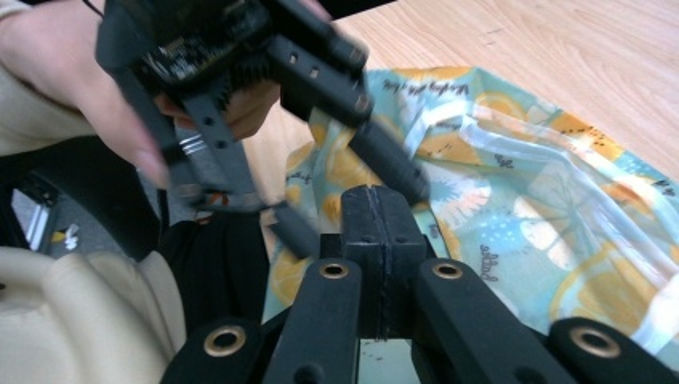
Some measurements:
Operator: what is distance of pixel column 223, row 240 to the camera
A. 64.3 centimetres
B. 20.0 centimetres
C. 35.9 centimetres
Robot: C
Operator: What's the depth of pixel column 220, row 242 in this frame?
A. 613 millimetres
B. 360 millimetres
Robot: B
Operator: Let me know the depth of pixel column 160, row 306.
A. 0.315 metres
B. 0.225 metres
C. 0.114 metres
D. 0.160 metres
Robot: A
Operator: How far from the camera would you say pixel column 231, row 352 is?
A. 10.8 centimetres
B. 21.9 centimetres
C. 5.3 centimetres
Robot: C
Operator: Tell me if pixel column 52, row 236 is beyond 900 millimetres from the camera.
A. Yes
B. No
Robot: A
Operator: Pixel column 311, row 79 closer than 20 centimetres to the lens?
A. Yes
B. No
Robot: A
